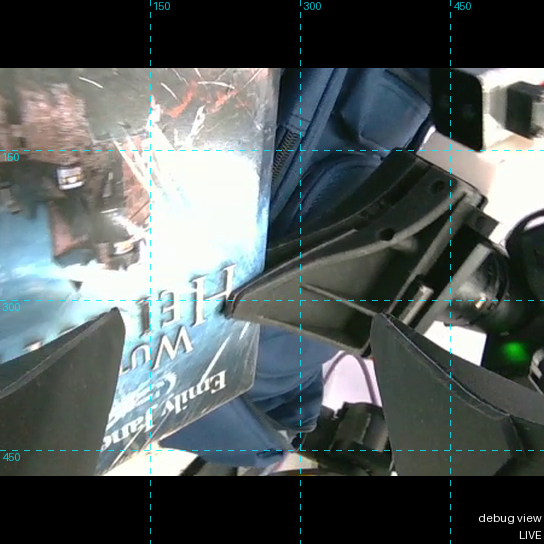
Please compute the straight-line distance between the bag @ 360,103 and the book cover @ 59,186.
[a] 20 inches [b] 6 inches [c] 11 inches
[b]
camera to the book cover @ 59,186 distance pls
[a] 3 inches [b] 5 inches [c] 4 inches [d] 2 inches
[b]
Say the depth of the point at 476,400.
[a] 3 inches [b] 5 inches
[a]
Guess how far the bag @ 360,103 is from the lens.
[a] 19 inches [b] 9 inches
[b]
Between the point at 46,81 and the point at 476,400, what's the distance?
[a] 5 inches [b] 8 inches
[a]
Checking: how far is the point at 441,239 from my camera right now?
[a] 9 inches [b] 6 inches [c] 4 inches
[a]
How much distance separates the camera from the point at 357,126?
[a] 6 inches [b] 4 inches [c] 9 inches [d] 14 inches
[c]
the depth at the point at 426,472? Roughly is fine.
4 inches
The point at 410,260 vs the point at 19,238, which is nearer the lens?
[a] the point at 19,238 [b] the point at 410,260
[a]
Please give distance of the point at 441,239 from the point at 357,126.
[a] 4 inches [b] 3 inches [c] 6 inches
[b]
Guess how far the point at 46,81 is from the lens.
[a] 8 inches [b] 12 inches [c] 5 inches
[c]
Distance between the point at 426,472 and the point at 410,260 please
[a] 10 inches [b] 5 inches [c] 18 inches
[b]
